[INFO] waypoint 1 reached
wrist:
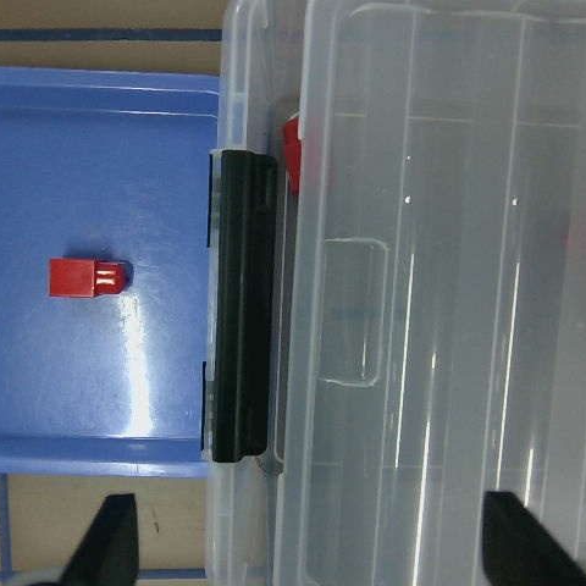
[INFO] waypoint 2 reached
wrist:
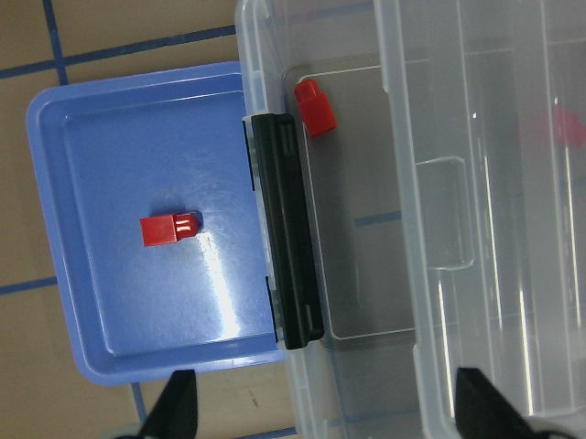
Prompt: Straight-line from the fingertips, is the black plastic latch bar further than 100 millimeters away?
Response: yes

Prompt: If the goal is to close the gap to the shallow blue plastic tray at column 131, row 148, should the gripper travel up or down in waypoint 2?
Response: up

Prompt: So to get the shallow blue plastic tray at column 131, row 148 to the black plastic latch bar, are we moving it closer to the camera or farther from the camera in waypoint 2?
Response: closer

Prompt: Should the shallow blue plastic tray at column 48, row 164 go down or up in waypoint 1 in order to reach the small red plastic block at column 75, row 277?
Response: down

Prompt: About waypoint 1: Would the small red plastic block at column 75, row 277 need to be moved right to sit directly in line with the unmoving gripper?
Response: yes

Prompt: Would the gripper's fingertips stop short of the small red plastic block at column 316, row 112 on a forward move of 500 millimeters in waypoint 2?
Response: no

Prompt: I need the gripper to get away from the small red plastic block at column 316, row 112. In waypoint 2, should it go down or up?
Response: down

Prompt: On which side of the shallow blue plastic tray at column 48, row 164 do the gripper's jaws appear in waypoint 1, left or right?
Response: right

